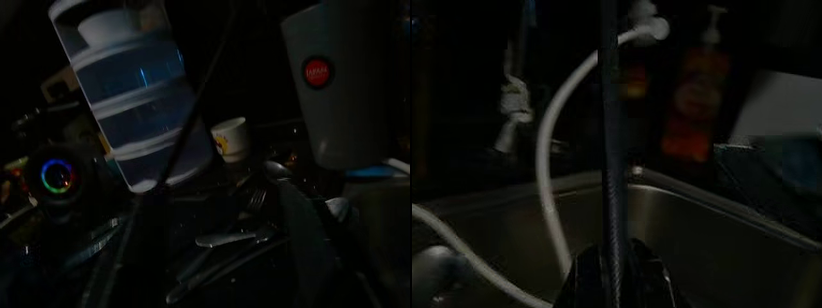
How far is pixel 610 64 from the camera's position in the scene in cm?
10.6

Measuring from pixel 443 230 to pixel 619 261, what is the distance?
0.398 m

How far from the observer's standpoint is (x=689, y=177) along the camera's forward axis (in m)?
0.726

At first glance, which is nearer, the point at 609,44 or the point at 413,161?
the point at 609,44

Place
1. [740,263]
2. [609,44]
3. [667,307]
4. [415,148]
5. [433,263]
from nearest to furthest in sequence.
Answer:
[667,307] → [609,44] → [433,263] → [415,148] → [740,263]

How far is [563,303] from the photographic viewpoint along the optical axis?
0.279ft

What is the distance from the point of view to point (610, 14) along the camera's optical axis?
0.109m

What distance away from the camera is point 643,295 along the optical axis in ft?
0.268

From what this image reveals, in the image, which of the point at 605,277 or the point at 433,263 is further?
the point at 433,263

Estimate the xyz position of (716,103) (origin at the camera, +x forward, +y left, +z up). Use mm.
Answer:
(769, -169, 87)

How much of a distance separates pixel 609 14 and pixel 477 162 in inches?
18.60

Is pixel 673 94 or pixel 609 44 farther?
pixel 673 94

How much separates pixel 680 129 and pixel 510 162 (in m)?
0.332

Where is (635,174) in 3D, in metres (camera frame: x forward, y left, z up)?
(0.740, -0.029, -0.035)

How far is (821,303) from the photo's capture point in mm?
571

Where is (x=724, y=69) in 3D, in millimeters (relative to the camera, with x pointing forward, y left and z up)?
(759, -181, 145)

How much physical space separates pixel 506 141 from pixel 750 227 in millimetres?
370

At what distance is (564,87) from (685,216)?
12.51 inches

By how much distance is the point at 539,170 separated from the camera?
0.422m

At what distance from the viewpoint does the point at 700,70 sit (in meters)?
0.751

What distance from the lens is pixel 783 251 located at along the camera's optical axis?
2.016 feet

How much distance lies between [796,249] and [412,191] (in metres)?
0.503

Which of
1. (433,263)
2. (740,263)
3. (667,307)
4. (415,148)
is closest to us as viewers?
(667,307)
